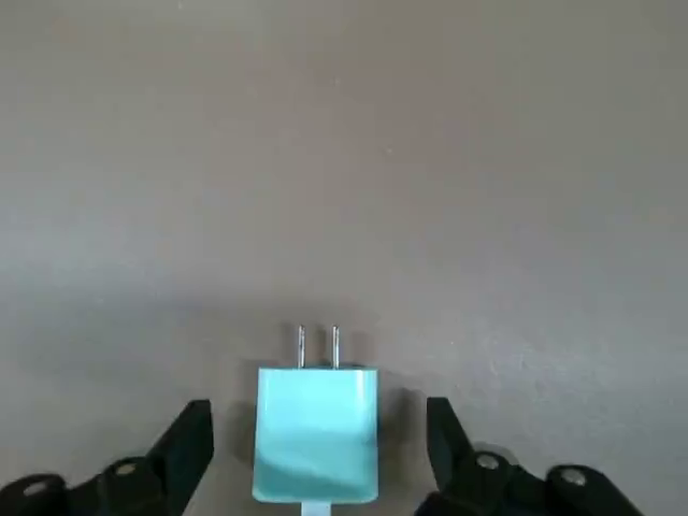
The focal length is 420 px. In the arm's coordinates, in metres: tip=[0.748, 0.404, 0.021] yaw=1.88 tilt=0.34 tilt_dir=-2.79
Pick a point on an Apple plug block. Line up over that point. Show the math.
Apple plug block: at (317, 440)
Spot straight below the gripper: (322, 405)
Offset right in the picture ≈ -0.001 m
Offset up in the picture ≈ -0.010 m
Picture right, in the arm's axes = (cos(yaw), sin(yaw)) = (cos(1.88), sin(1.88)) = (-0.304, 0.953)
Picture up, in the arm's axes = (-sin(yaw), cos(yaw)) = (-0.953, -0.304)
Move = offset right × picture right + offset up × picture up = -0.001 × (-0.304, 0.953) + (-0.010) × (-0.953, -0.304) = (0.010, 0.002) m
Goal = tip + move = (0.748, 0.404) + (0.010, 0.002) = (0.758, 0.406) m
Length of the move = √(0.010² + 0.002²) = 0.010 m
Lined up before moving (within 0.02 m)? 0.010 < 0.02, so yes
